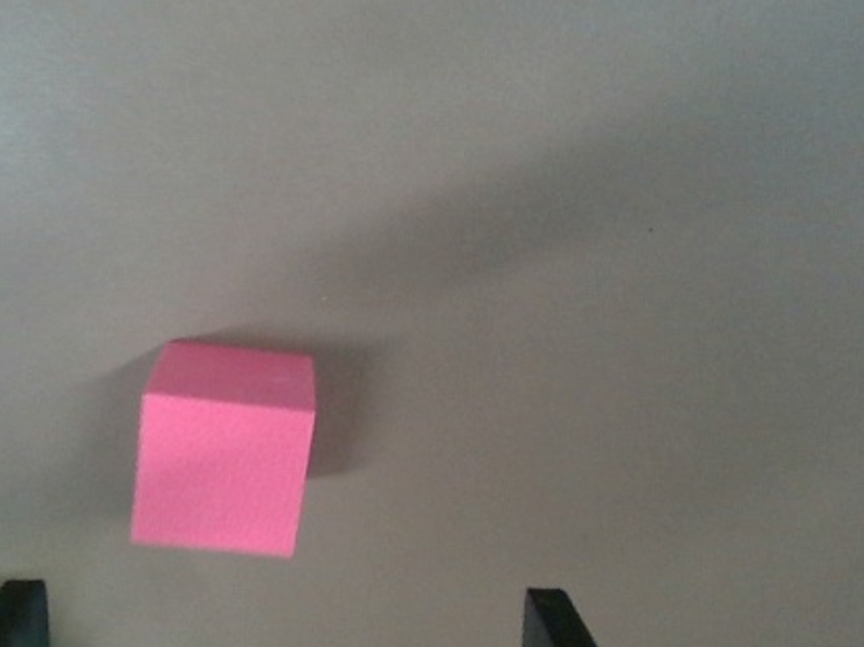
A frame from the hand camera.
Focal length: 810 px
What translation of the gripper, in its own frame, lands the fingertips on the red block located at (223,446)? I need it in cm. Shift 3.0 centimetres to the left, 0.7 centimetres up and 12.4 centimetres forward.
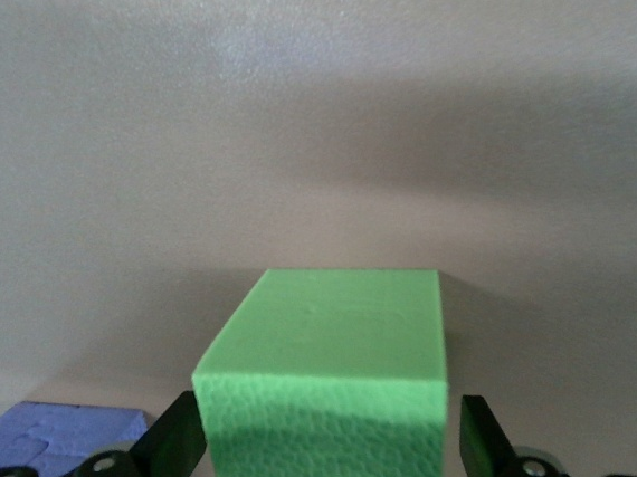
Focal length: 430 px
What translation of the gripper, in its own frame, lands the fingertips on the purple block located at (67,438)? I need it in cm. Shift 11.1 centimetres to the left, 1.5 centimetres down and 1.1 centimetres forward.
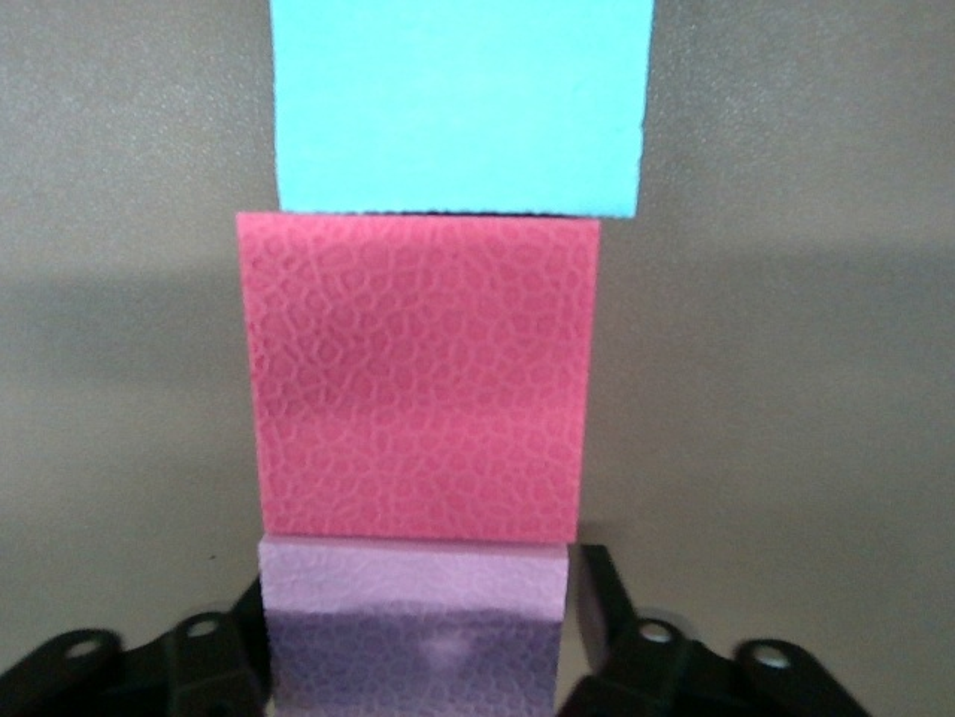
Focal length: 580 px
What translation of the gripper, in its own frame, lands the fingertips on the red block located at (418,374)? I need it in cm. Shift 0.0 centimetres to the left, 6.6 centimetres up and 6.1 centimetres back.
